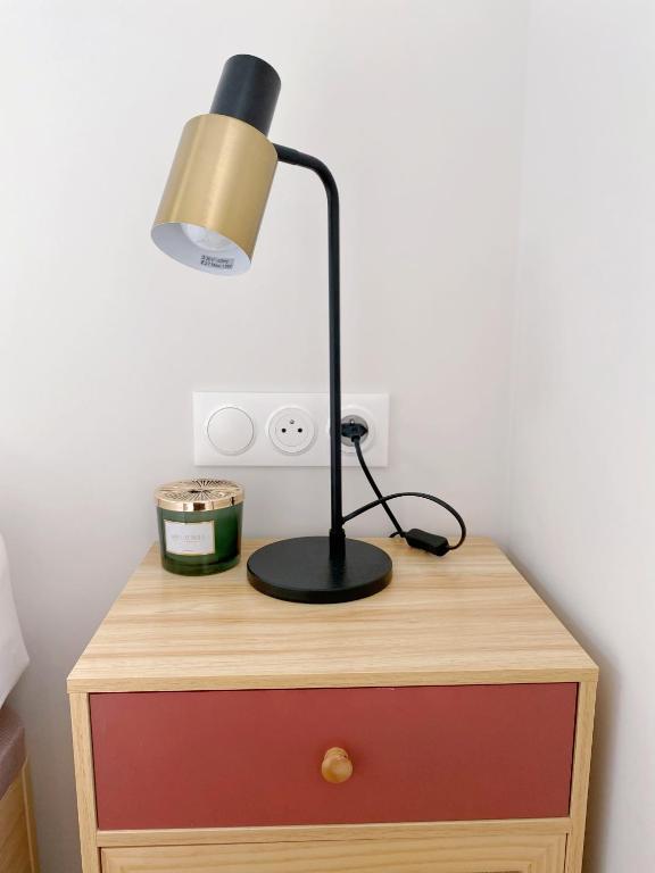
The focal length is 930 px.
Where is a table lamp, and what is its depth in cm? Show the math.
Pixel: (225, 246)
Opposite edges: (225, 64), (334, 600)
Size in the image = √((334 - 225)² + (600 - 64)²) = 547 px
Actual size ≈ 47.1 cm
Distance = focal length × actual size / size in the image = 930 × 47.1 / 547 = 80.1 cm
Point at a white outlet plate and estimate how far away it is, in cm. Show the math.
Pixel: (264, 441)
Opposite edges: (193, 427), (387, 430)
Size in the image = √((387 - 193)² + (430 - 427)²) = 194 px
Actual size ≈ 22.2 cm
Distance = focal length × actual size / size in the image = 930 × 22.2 / 194 = 106.4 cm
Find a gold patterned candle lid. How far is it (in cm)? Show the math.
Pixel: (198, 495)
Opposite edges: (155, 497), (242, 492)
Size in the image = √((242 - 155)² + (497 - 492)²) = 87 px
Actual size ≈ 9.1 cm
Distance = focal length × actual size / size in the image = 930 × 9.1 / 87 = 97.3 cm
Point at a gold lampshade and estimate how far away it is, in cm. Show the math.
Pixel: (216, 194)
Opposite edges: (198, 268), (233, 118)
Size in the image = √((233 - 198)² + (268 - 118)²) = 154 px
Actual size ≈ 12.9 cm
Distance = focal length × actual size / size in the image = 930 × 12.9 / 154 = 77.9 cm
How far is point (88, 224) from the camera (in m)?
1.020
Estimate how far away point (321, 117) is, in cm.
101.4
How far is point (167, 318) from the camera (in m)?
1.044
